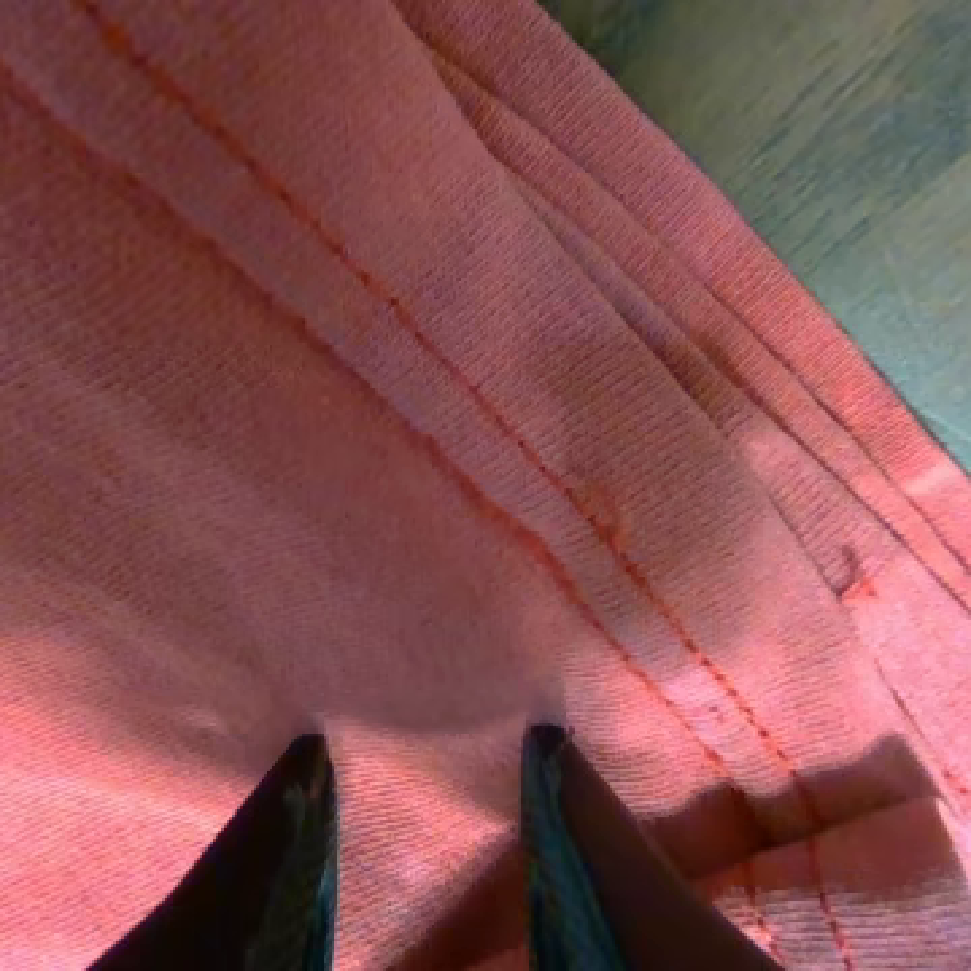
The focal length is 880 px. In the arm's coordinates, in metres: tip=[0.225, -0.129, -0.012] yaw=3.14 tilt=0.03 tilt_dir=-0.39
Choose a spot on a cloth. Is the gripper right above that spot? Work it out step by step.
Cloth: pixel (430, 807)
Spot straight below the gripper: (421, 803)
Offset right in the image ≈ 0.001 m
Offset up in the image ≈ 0.000 m
Image right, in the arm's axes = (cos(yaw), sin(yaw)) = (cos(3.14), sin(3.14)) = (-1.000, 0.002)
Image up, in the arm's axes = (-sin(yaw), cos(yaw)) = (-0.002, -1.000)
Move = offset right · image right + offset up · image up = 0.001 · (-1.000, 0.002) + 0.000 · (-0.002, -1.000) = (-0.001, 0.000) m
Target = tip + move = (0.225, -0.129) + (-0.001, 0.000) = (0.224, -0.129) m
Distance to move = √((-0.001)² + 0.000²) = 0.001 m
Lined up (within 0.02 m)? 0.001 < 0.02, so yes
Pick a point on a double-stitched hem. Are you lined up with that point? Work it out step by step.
Double-stitched hem: pixel (651, 583)
Spot straight below the gripper: (421, 803)
Offset right in the image ≈ 0.020 m
Offset up in the image ≈ 0.030 m
Image right, in the arm's axes = (cos(yaw), sin(yaw)) = (cos(3.14), sin(3.14)) = (-1.000, 0.002)
Image up, in the arm's axes = (-sin(yaw), cos(yaw)) = (-0.002, -1.000)
Move = offset right · image right + offset up · image up = 0.020 · (-1.000, 0.002) + 0.030 · (-0.002, -1.000) = (-0.020, -0.030) m
Target = tip + move = (0.225, -0.129) + (-0.020, -0.030) = (0.205, -0.159) m
Distance to move = √((-0.020)² + (-0.030)²) = 0.036 m
Lined up (within 0.02 m)? 0.036 ≥ 0.02, so no
